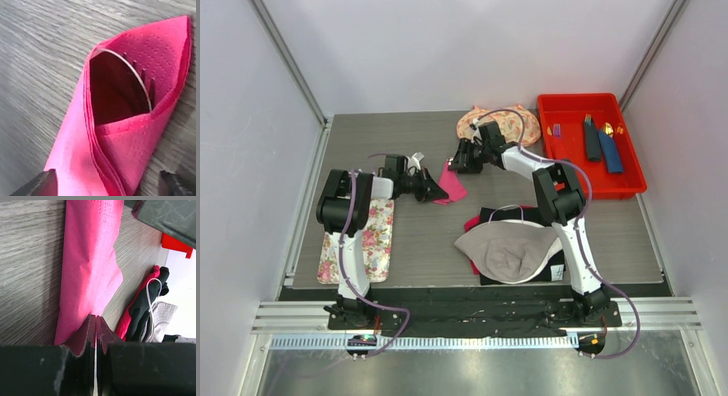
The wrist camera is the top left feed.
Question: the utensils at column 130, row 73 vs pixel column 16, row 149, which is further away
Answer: pixel column 16, row 149

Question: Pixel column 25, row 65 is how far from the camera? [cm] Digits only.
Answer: 21.9

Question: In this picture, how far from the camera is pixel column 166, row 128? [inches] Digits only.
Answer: 5.8

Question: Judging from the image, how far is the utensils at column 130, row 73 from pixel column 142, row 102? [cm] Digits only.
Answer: 1.2

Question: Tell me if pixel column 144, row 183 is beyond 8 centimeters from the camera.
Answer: Yes.

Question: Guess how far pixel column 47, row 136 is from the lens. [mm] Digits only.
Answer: 213

